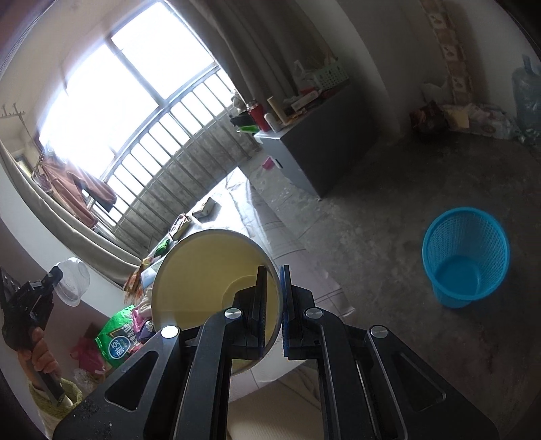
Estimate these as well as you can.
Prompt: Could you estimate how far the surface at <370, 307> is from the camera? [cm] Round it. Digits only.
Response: 60

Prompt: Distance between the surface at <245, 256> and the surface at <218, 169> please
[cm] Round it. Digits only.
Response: 221

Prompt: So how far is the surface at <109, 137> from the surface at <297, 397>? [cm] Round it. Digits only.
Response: 257

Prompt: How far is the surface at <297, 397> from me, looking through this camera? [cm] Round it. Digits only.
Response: 18

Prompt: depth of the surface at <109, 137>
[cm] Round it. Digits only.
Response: 157

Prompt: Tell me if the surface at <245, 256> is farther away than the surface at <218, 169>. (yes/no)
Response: No.

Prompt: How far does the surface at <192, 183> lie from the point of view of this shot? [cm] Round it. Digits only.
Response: 212

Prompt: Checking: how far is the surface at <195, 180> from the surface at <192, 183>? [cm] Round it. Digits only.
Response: 5

